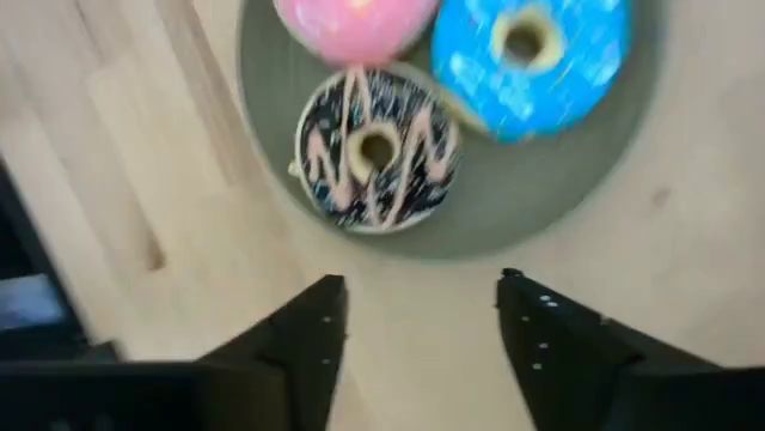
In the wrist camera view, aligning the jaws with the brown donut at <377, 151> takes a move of 14 millimetres to the left and 20 millimetres up.
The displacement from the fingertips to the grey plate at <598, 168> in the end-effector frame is 89 millimetres to the right, 14 millimetres up and 81 millimetres forward.
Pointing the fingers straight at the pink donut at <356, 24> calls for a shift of 23 millimetres to the left and 76 millimetres up.
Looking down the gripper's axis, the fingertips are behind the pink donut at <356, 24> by 97 millimetres.
